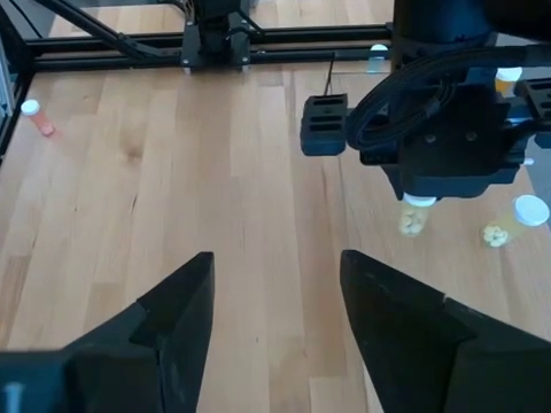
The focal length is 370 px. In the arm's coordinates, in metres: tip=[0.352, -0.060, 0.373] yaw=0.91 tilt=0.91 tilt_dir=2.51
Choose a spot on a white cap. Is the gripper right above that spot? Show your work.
White cap: at (532, 212)
Spot straight below the gripper: (268, 384)
Error right in the picture ≈ 0.219 m
Error up in the picture ≈ 0.109 m
Picture right, in the arm's axes = (cos(yaw), sin(yaw)) = (cos(0.91), sin(0.91)) = (0.614, 0.790)
Picture up, in the arm's axes = (-sin(yaw), cos(yaw)) = (-0.790, 0.614)
Move = error right × picture right + error up × picture up = 0.219 × (0.614, 0.790) + 0.109 × (-0.790, 0.614) = (0.048, 0.240) m
Target = tip + move = (0.352, -0.060) + (0.048, 0.240) = (0.400, 0.180) m
Distance to move = √(0.048² + 0.240²) = 0.245 m
Lined up (within 0.02 m)? 0.245 ≥ 0.02, so no
